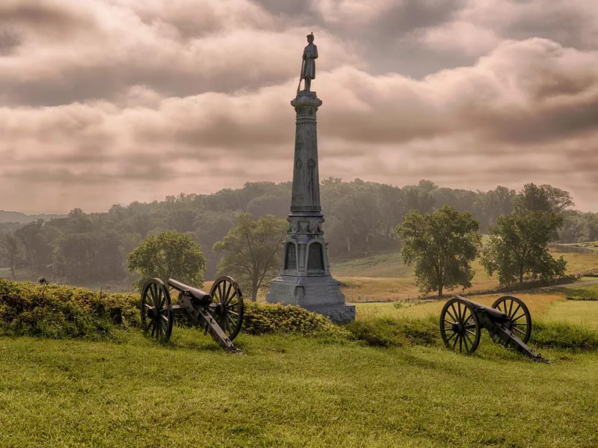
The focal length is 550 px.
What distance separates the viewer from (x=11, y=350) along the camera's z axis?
35.2 ft

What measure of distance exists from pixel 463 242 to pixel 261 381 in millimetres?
39265

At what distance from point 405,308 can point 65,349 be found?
24.8 m

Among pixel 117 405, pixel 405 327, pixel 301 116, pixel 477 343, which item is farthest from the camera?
pixel 301 116

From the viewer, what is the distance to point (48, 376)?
366 inches

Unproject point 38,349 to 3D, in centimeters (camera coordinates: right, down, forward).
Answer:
(-514, 247, 1095)

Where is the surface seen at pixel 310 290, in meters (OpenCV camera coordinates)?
(0.48, 2.73, 22.91)

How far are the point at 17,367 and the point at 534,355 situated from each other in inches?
505

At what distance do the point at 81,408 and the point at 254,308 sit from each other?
9176mm

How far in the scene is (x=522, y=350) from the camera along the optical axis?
1561 cm

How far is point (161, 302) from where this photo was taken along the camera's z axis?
43.7 feet

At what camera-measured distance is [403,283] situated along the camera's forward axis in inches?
2608

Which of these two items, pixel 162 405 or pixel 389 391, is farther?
pixel 389 391

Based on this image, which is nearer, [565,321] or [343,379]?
[343,379]

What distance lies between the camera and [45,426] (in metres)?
7.42

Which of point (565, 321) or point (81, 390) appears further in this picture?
point (565, 321)

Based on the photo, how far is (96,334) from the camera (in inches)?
505

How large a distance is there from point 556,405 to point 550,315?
578 inches

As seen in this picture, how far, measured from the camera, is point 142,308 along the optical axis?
14.0m

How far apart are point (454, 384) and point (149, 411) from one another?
6262 mm

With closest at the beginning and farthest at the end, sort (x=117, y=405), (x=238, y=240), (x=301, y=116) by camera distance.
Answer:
(x=117, y=405) < (x=301, y=116) < (x=238, y=240)

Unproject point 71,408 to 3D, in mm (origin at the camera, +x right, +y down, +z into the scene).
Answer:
(-3294, 2677, 8031)

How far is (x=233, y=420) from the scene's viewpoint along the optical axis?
802 centimetres
